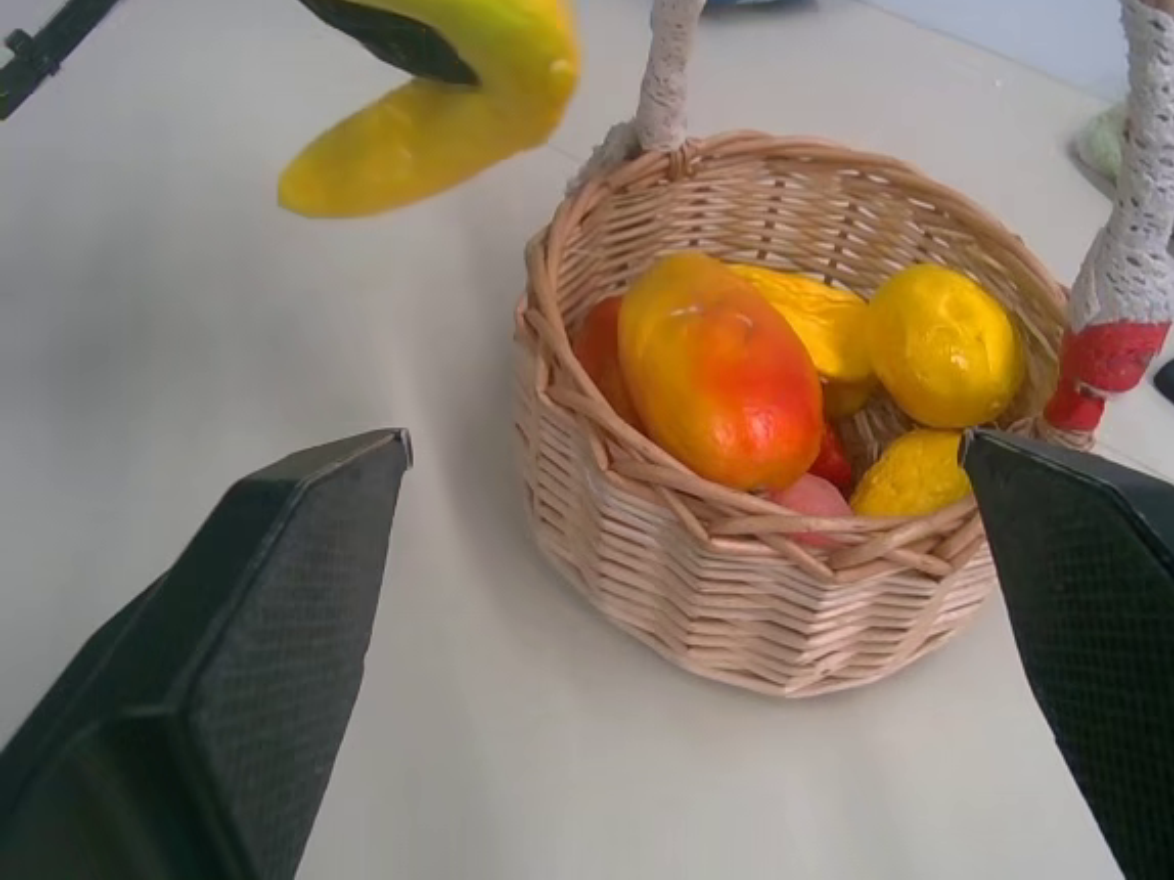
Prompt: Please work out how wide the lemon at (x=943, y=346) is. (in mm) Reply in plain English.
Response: 62 mm or so.

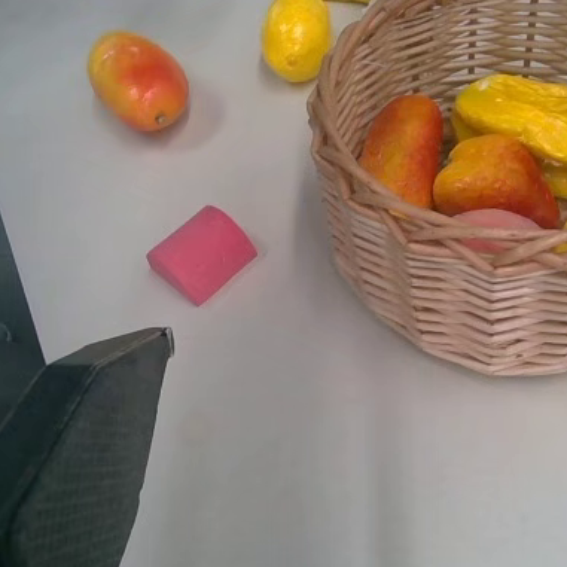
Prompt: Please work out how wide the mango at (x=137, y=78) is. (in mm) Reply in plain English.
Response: 79 mm or so.

